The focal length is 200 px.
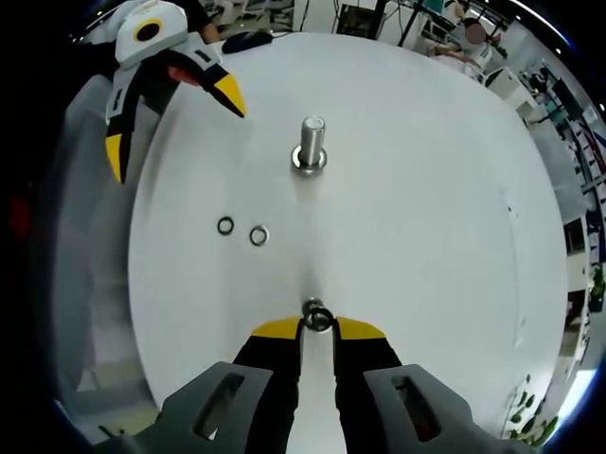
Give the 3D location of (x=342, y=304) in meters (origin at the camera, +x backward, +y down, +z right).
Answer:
(-0.179, 0.068, 0.031)

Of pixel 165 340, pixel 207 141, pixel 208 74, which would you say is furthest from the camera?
pixel 207 141

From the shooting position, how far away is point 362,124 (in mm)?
232

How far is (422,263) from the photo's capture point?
7.63 inches

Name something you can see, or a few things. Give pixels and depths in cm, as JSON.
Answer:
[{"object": "small washer", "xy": [317, 319], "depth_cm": 12.5}]

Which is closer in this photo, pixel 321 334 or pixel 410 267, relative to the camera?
pixel 321 334

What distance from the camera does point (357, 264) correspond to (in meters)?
0.19

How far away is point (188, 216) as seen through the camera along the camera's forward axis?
0.19 m

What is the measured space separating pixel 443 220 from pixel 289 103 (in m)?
0.25

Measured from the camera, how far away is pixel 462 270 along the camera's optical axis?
0.20 meters

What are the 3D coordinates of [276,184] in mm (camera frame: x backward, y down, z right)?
(-202, -48, -35)

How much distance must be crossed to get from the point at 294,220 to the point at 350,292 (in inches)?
3.47

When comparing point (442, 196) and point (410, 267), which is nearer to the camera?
point (410, 267)

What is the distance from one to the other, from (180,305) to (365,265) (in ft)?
0.63

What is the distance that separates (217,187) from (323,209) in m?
0.12

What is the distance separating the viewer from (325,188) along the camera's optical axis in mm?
205

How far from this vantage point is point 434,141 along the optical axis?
239 mm

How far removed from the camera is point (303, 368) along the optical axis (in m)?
0.16
